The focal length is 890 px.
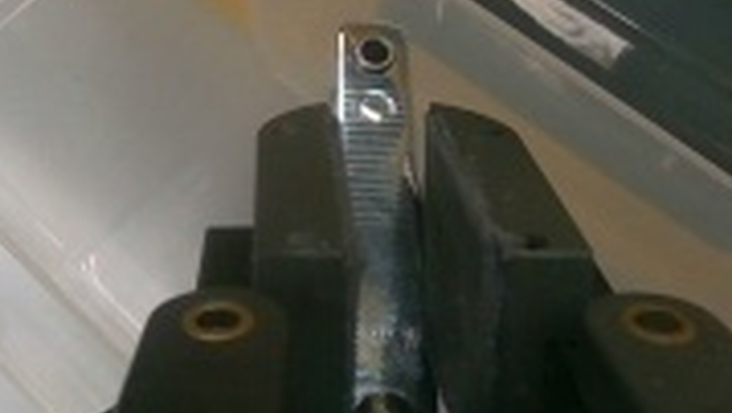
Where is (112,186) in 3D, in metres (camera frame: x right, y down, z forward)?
(-0.065, -0.005, 0.224)

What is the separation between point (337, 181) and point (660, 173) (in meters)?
0.057

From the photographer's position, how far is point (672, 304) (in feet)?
0.249

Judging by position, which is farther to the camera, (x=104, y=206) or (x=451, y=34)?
(x=104, y=206)

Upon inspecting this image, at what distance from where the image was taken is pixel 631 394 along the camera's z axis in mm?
65

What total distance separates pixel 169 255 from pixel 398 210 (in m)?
0.135

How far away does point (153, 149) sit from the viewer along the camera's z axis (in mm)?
228

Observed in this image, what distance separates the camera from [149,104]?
0.232m

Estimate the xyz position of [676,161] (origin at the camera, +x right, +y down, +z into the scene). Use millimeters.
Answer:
(40, -6, 120)

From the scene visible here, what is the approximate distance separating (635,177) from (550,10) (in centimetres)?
10.0

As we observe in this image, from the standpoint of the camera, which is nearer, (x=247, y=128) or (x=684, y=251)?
(x=684, y=251)

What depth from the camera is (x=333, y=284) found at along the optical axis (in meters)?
0.079

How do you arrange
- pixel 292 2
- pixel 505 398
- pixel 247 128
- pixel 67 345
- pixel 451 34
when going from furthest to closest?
pixel 247 128
pixel 67 345
pixel 292 2
pixel 451 34
pixel 505 398

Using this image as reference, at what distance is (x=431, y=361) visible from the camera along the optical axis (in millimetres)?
89

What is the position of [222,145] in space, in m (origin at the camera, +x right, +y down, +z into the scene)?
(-0.037, -0.016, 0.229)

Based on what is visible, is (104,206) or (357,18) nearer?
(357,18)

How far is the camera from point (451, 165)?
0.090 metres

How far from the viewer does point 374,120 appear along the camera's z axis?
0.095m

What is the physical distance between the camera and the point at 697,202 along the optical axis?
0.407 ft

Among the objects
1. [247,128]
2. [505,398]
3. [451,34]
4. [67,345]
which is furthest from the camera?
[247,128]

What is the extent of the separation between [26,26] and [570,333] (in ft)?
0.304

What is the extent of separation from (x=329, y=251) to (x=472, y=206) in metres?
0.014
